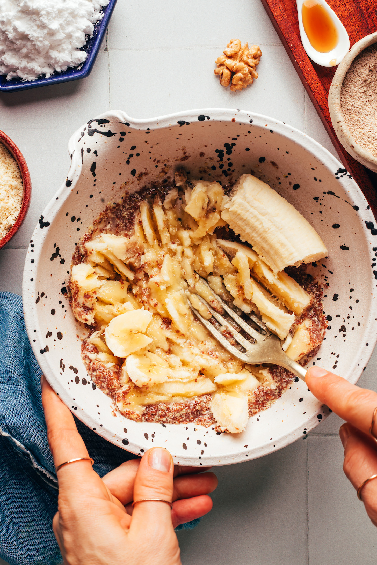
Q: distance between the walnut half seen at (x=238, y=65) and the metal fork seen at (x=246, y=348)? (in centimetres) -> The distance is about 18.4 cm.
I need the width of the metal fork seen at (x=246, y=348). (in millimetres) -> About 27 mm across.
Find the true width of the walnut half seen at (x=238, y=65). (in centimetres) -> The walnut half seen at (x=238, y=65): about 2.9 cm.
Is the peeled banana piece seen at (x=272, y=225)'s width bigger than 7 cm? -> No.
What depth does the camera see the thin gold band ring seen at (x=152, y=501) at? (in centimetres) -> It's about 26.0 cm away.
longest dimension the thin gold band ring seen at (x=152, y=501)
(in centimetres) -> Somewhere around 2.0 cm.
